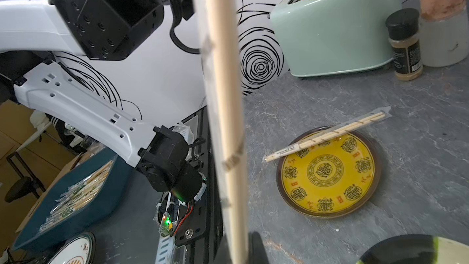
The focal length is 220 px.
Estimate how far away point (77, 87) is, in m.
0.339
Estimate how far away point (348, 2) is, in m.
0.355
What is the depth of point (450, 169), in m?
0.259
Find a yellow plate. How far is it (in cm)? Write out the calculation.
Position in the image: (328, 177)
Opposite edges: (282, 196), (378, 162)
Apparent size = √((378 − 282)² + (196 − 162)²) = 102 px
Actual size ≈ 14.1 cm
Distance = focal length × actual size / apparent size = 220 × 14.1 / 102 = 30.4 cm
